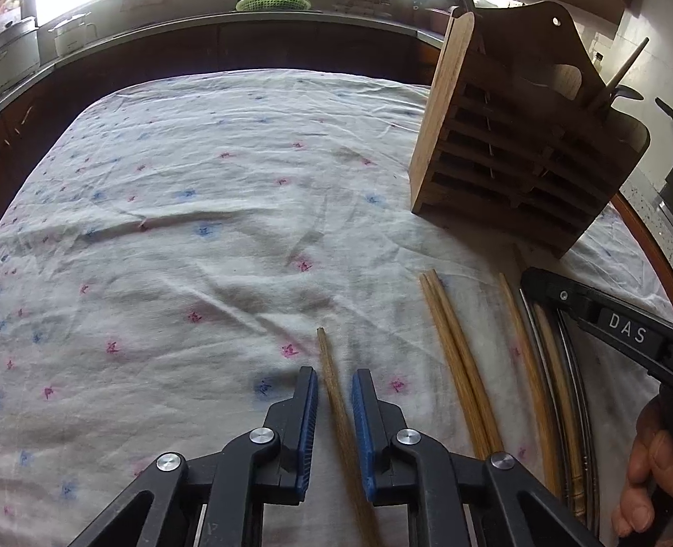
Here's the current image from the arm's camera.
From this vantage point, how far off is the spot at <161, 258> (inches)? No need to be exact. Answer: 7
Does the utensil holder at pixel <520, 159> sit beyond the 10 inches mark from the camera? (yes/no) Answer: no
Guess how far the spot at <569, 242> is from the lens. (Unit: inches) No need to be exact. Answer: 8
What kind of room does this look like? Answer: a kitchen
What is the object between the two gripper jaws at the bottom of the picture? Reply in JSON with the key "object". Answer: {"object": "a thin wooden stick, like a chopstick"}
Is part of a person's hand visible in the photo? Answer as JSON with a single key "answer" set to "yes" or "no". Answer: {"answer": "yes"}
